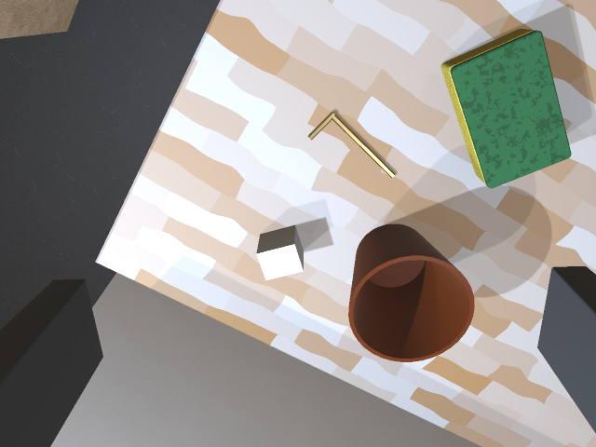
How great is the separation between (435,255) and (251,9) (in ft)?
0.66

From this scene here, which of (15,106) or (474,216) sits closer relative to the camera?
(474,216)

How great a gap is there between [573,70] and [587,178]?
8.3 centimetres

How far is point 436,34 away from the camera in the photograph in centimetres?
33.7

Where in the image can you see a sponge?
(507, 107)

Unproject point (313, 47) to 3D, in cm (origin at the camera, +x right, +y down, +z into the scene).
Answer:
(1.0, -12.0, 34.1)

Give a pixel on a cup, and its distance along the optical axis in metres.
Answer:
(407,296), 0.398 metres

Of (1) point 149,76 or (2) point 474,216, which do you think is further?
(1) point 149,76

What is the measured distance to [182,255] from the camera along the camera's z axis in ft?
1.33

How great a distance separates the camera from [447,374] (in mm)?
451

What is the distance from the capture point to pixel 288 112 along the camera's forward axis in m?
0.36

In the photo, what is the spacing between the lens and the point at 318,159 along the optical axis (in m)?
0.37

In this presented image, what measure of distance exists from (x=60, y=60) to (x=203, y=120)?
753 millimetres

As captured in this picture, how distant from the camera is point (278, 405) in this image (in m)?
0.76

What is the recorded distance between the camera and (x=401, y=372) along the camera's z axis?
450mm

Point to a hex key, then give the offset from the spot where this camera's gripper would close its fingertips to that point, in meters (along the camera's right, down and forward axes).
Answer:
(353,138), offset (0.036, -0.080, 0.261)

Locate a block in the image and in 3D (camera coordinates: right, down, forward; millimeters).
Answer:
(280, 252), at (-12, 21, 365)

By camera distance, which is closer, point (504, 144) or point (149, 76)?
point (504, 144)

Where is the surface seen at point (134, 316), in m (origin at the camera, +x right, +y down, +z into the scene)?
(-0.246, 0.139, 0.756)

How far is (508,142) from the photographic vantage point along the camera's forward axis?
0.34 metres

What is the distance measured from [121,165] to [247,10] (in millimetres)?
786
